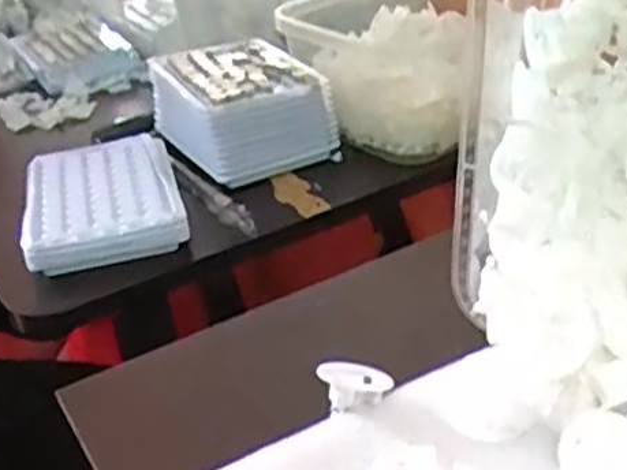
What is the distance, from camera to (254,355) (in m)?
0.44

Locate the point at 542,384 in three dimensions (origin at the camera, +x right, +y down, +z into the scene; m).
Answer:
(0.090, 0.059, 0.331)

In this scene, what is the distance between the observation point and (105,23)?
872 millimetres

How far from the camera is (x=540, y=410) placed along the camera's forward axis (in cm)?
32.8

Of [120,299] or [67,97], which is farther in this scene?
[67,97]

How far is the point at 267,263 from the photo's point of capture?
0.54m

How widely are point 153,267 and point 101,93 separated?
11.57 inches

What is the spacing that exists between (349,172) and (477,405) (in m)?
0.26

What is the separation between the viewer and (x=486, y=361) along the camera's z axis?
13.81 inches

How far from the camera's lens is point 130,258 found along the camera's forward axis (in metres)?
0.51

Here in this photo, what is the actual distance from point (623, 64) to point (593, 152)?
0.09 meters

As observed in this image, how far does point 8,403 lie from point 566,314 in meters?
0.68

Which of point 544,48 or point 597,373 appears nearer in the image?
point 597,373

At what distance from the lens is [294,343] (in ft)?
1.48

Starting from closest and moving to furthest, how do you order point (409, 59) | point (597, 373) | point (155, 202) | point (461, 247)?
point (597, 373) < point (461, 247) < point (155, 202) < point (409, 59)

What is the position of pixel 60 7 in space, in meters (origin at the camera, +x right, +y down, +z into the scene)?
(-0.280, -0.252, 0.919)

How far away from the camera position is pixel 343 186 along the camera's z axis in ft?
1.86

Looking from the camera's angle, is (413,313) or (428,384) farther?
(413,313)

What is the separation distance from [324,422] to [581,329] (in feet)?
0.37

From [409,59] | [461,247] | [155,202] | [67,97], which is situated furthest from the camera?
[67,97]

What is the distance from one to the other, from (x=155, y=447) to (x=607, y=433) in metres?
0.23

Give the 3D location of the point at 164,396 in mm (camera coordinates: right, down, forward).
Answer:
(-77, 83, 429)

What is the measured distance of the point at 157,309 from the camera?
0.51 m
